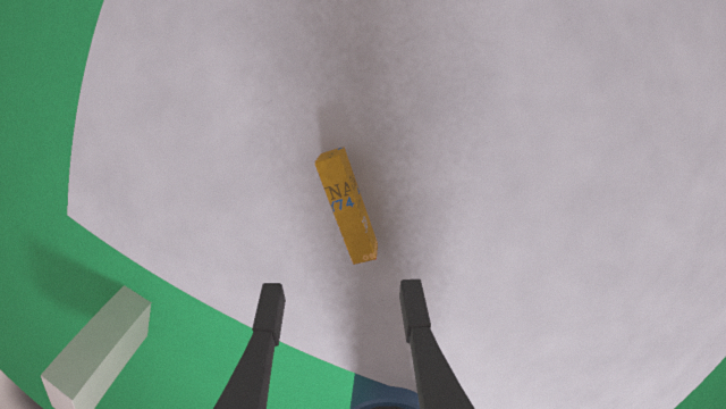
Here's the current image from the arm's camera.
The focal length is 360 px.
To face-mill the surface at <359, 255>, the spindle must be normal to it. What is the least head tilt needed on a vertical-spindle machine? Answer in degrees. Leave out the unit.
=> 0
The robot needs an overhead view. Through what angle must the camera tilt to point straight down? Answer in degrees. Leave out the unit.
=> 23
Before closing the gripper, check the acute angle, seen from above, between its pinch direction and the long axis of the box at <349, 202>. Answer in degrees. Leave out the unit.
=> 73
